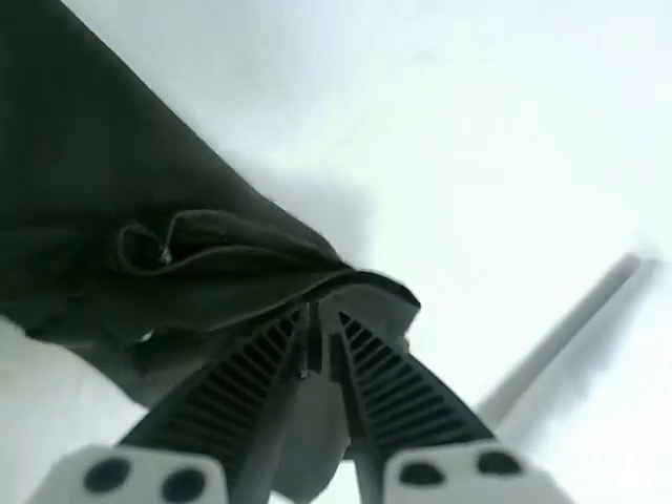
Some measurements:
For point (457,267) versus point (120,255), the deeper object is point (457,267).
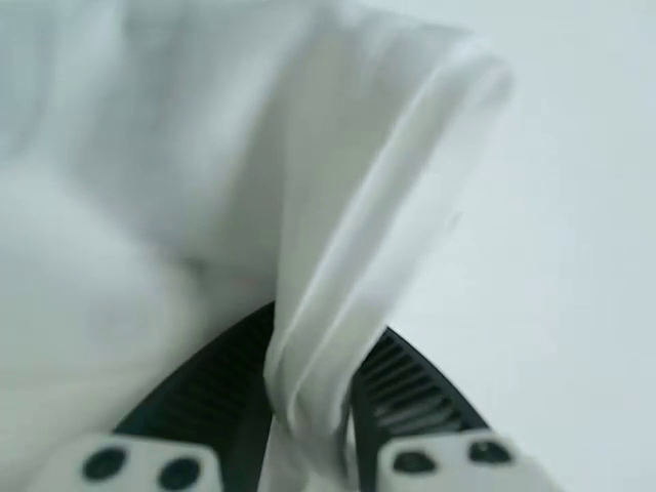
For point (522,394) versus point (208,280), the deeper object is point (522,394).
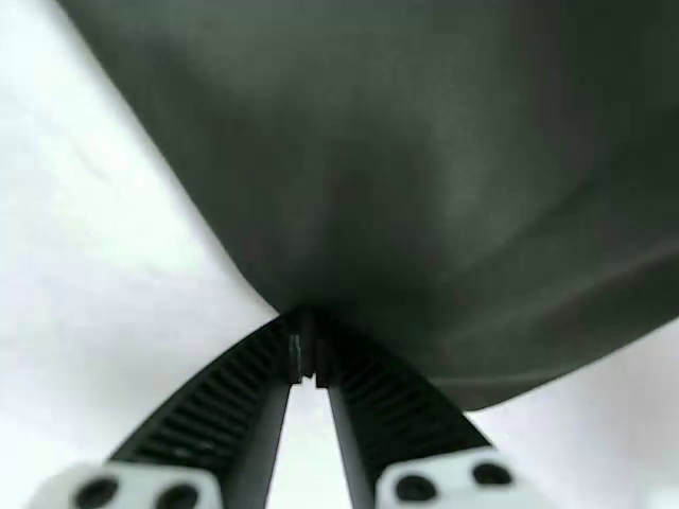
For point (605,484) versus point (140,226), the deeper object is point (605,484).
